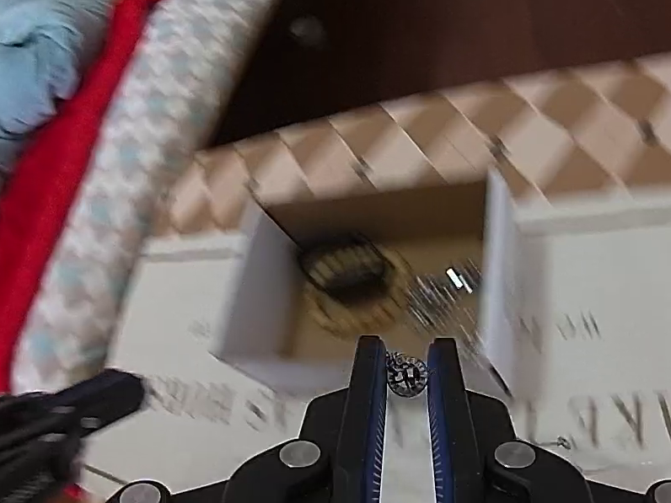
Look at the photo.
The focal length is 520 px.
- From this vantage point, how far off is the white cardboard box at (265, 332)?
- 362 millimetres
